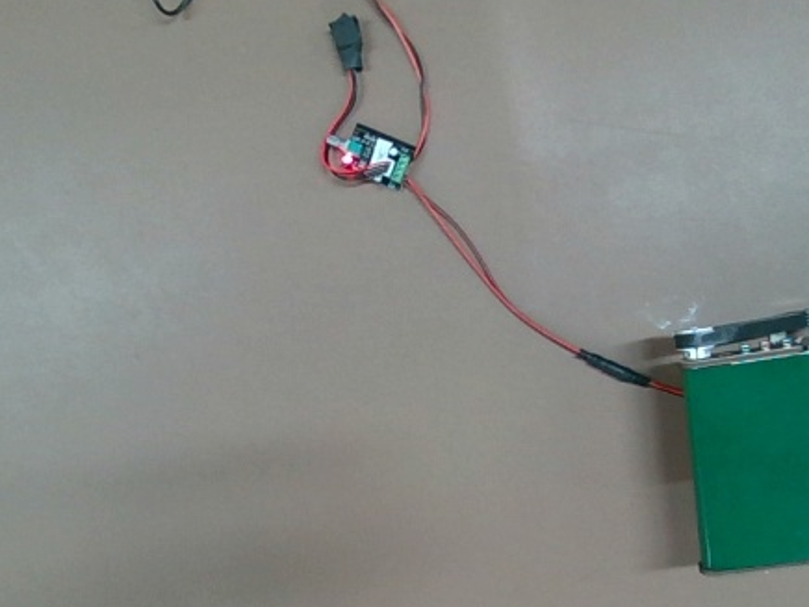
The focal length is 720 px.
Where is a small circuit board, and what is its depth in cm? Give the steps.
Position in the image: (379, 149)
Edge pixels: (347, 143), (406, 169)
Span in pixels = √((406 - 347)² + (169 - 143)²) = 64 px
Actual span ≈ 4.9 cm
Distance from the camera = focal length × actual span / span in pixels = 720 × 4.9 / 64 = 55.1 cm
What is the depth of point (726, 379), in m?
0.500
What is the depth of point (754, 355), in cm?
50.1
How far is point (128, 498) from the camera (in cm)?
60.5
